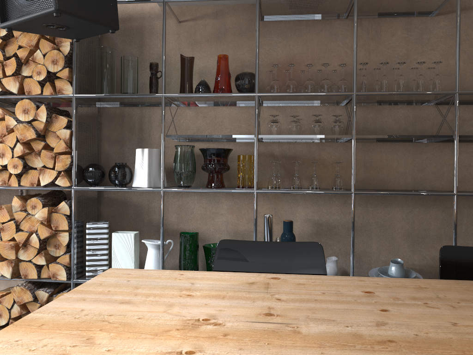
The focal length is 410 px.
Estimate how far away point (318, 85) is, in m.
2.576
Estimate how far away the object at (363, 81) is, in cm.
257.7
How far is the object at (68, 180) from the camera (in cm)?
267.4
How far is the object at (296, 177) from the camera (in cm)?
250.5
